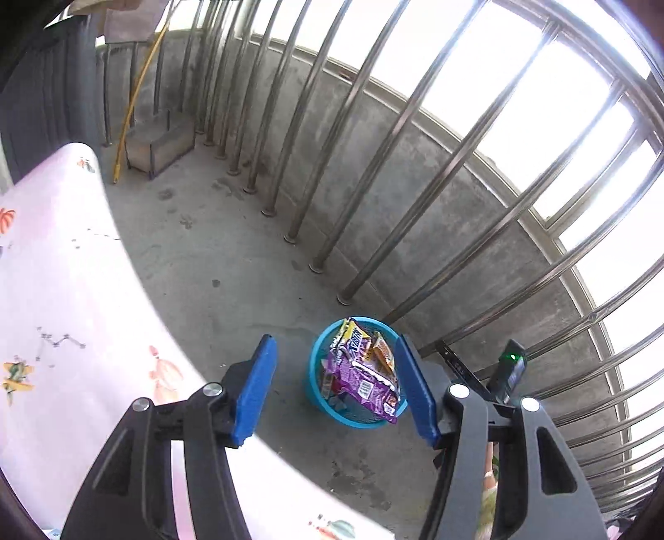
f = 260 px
Question: What's the range from the camera to the blue plastic basket at (316,395)? Answer in centimeters. Just the number.
Answer: 43.3

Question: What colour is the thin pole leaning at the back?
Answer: The thin pole is yellow.

Question: What's farther from the viewpoint: the packet at (384,353) or pixel (498,388)?
Answer: packet at (384,353)

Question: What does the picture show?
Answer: A two-jawed gripper is held above a grey floor beside a curved row of bars, with a round tub of snack packets on the floor and a pale patterned surface on the left.

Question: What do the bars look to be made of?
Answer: Shiny metal

